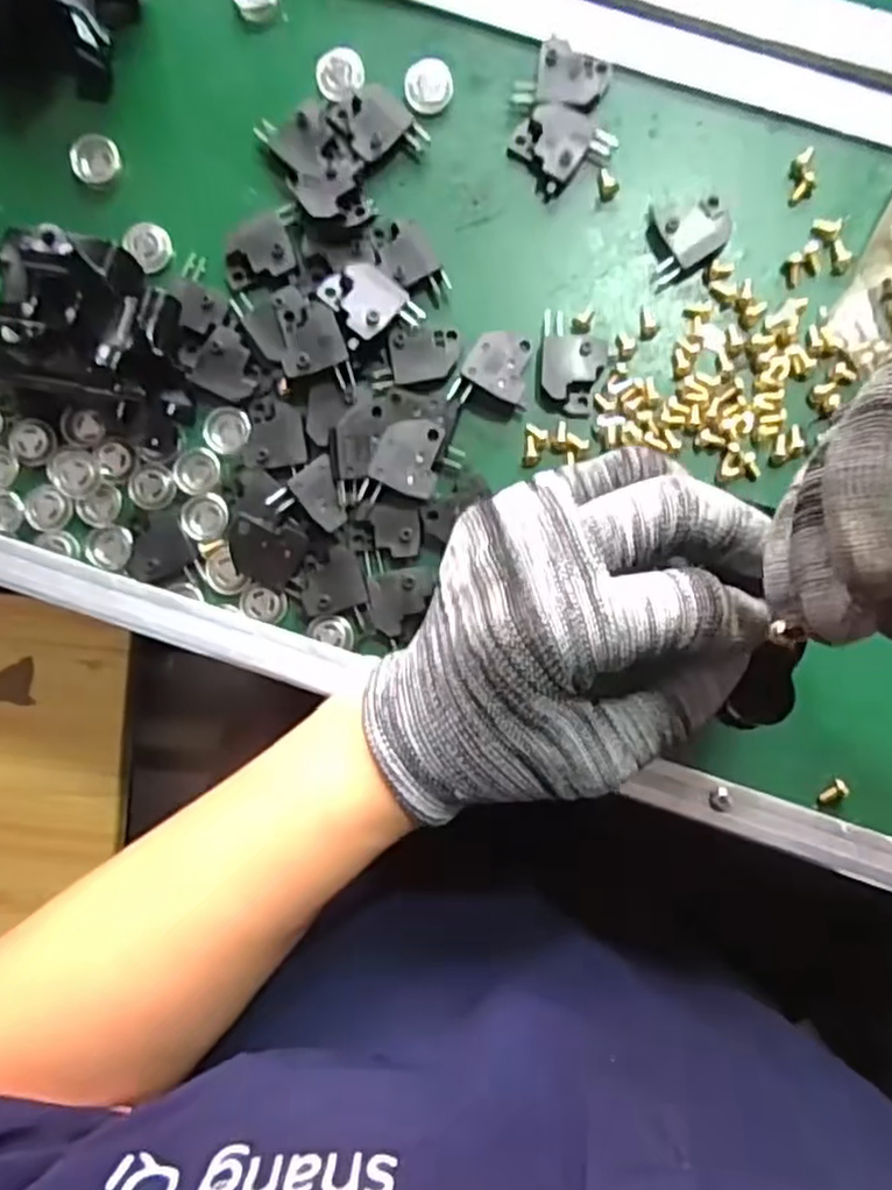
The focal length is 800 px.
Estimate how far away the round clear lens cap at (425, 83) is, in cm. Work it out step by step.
Opposite edges: (428, 57), (428, 117)
True size ≈ 2.3 cm
Size in the image = 117 − 57 = 60 px
Depth = focal length × true size ÷ size in the image = 800 × 2.3 ÷ 60 = 30.7 cm
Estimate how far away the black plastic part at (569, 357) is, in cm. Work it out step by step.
Opposite edges: (563, 313), (563, 413)
True size ≈ 3.8 cm
Size in the image = 413 − 313 = 100 px
Depth = focal length × true size ÷ size in the image = 800 × 3.8 ÷ 100 = 30.4 cm
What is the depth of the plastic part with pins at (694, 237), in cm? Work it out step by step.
Opposite edges: (657, 207), (657, 291)
True size ≈ 3.2 cm
Size in the image = 291 − 207 = 84 px
Depth = focal length × true size ÷ size in the image = 800 × 3.2 ÷ 84 = 30.5 cm
